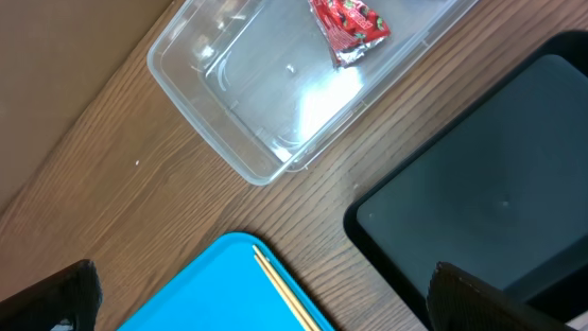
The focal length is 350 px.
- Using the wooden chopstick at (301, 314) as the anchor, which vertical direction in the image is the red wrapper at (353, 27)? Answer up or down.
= up
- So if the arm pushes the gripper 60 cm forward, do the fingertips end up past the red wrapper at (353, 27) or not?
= yes
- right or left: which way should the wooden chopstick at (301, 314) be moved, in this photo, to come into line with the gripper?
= left
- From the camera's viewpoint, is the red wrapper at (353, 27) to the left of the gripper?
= no
